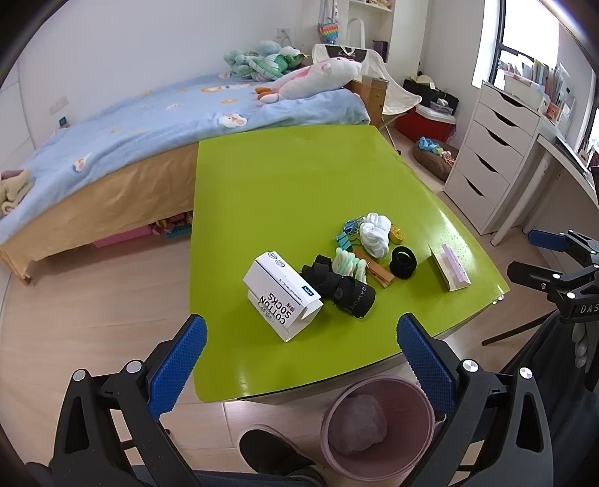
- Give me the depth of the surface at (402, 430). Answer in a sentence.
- The camera is separated from the surface at (402, 430) by 36 cm.
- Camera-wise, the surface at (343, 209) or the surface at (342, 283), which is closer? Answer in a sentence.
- Of the two, the surface at (343, 209) and the surface at (342, 283), the one nearest the camera is the surface at (342, 283).
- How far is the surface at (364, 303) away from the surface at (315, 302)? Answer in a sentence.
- A string stretched from the surface at (364, 303) to the surface at (315, 302) would measure 6 cm.
